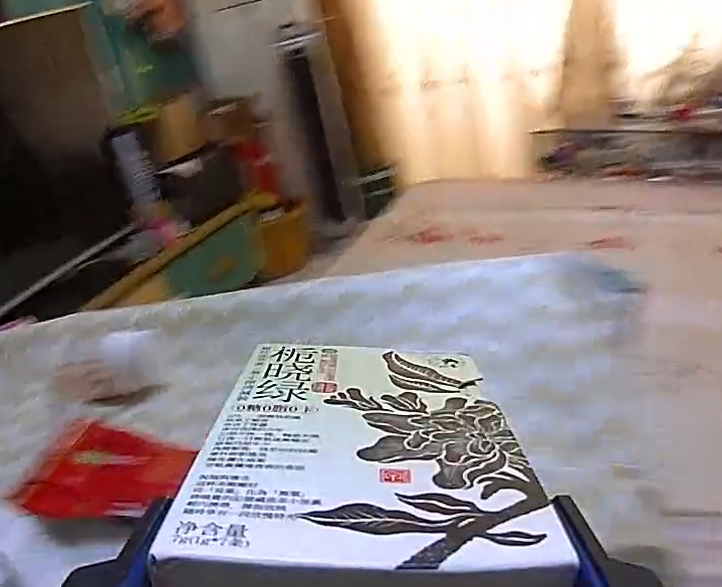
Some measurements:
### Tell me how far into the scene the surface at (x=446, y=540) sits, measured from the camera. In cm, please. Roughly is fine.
10 centimeters

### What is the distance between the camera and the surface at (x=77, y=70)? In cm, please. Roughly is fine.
186 centimeters

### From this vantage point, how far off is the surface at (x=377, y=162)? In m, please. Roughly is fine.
2.93 meters

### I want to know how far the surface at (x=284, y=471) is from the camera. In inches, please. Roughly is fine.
5 inches

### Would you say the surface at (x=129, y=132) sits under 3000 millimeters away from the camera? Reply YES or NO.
YES

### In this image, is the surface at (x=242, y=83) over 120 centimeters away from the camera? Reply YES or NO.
YES

